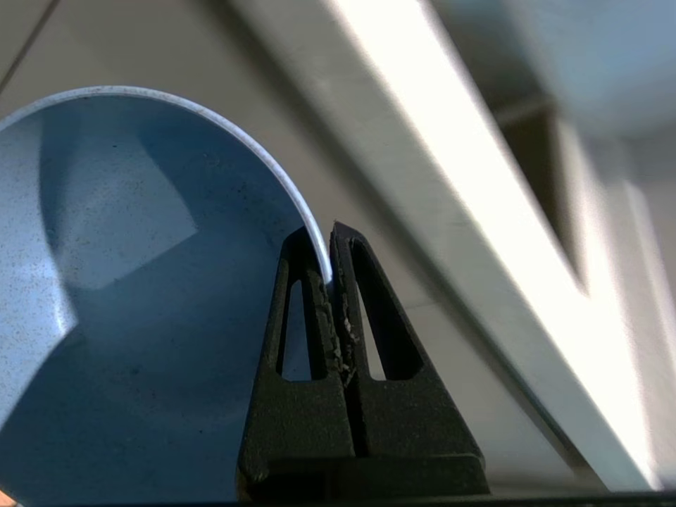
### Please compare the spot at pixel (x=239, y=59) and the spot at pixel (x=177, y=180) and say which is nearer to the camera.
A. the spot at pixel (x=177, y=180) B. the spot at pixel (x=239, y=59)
A. the spot at pixel (x=177, y=180)

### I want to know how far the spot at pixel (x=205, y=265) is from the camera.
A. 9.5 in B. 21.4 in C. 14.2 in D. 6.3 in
D. 6.3 in

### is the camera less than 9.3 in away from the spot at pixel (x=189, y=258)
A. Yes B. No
A. Yes

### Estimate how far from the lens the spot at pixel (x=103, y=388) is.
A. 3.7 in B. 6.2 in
B. 6.2 in

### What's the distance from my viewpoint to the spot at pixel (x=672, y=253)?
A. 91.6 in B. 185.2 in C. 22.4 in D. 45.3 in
C. 22.4 in

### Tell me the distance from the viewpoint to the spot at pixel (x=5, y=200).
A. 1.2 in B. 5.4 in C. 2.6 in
B. 5.4 in

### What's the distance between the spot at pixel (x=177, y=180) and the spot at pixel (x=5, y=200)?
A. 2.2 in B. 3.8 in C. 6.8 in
A. 2.2 in

